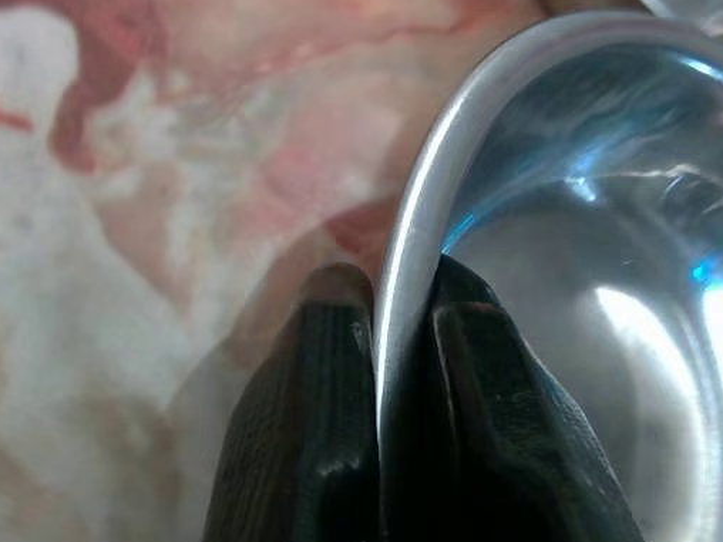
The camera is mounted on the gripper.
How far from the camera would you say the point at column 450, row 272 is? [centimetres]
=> The point at column 450, row 272 sits about 8.1 cm away.
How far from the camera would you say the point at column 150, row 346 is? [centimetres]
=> The point at column 150, row 346 sits about 10.8 cm away.
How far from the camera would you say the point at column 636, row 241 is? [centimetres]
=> The point at column 636, row 241 sits about 15.5 cm away.
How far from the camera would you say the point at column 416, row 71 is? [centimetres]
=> The point at column 416, row 71 sits about 16.0 cm away.
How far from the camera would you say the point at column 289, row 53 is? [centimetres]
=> The point at column 289, row 53 sits about 14.4 cm away.
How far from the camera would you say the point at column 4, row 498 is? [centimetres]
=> The point at column 4, row 498 sits about 9.2 cm away.
